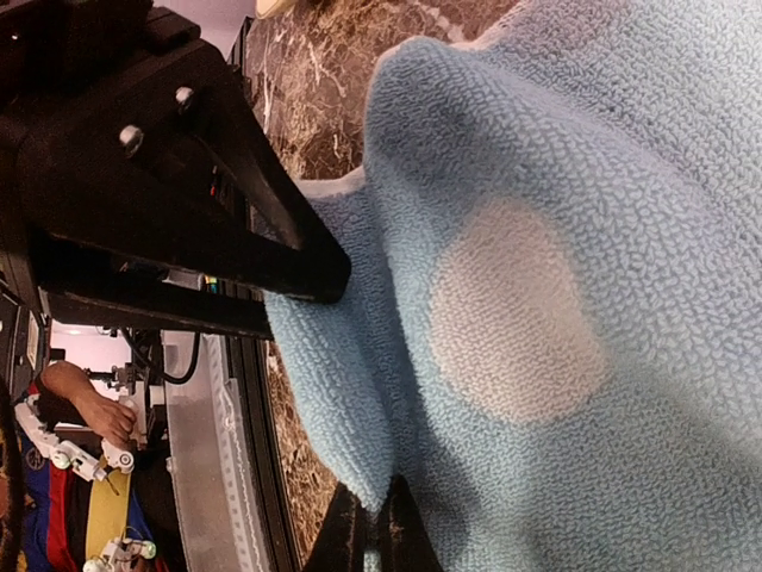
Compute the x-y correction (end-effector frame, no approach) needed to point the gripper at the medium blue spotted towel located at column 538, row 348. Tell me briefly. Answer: Translate 0.030 m right and 0.048 m up.
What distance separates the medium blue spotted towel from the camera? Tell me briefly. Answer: 0.068 m, roughly.
